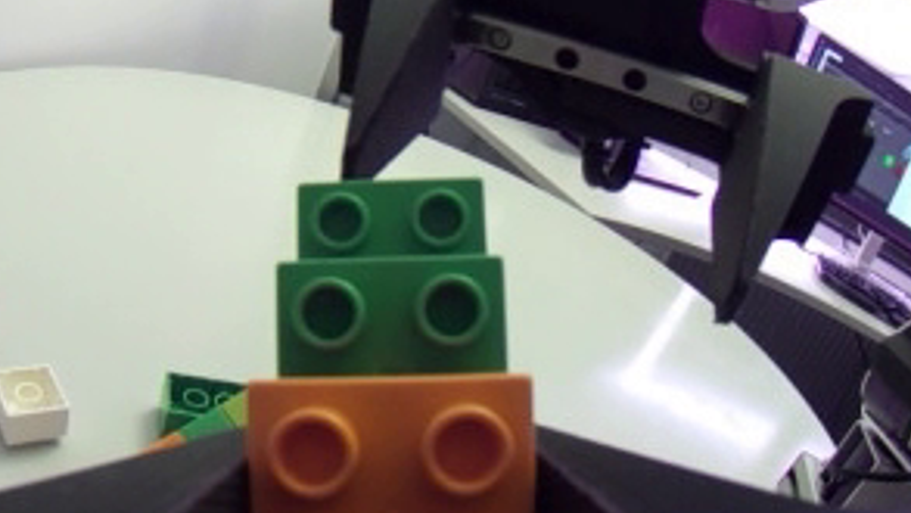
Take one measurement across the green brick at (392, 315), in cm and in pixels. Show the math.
Real span ~ 3.1 cm
Edge pixels: (277, 319), (504, 312)
Span in pixels = sqrt((504 - 277)**2 + (319 - 312)**2) = 227 px
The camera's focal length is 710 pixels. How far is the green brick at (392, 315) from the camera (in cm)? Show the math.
Depth = focal length * real span / span in pixels = 710 * 3.1 / 227 = 9.7 cm
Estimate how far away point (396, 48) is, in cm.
16.2
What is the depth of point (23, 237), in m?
0.436
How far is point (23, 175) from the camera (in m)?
0.508
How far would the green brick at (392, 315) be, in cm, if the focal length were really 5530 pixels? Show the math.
Depth = focal length * real span / span in pixels = 5530 * 3.1 / 227 = 75.5 cm
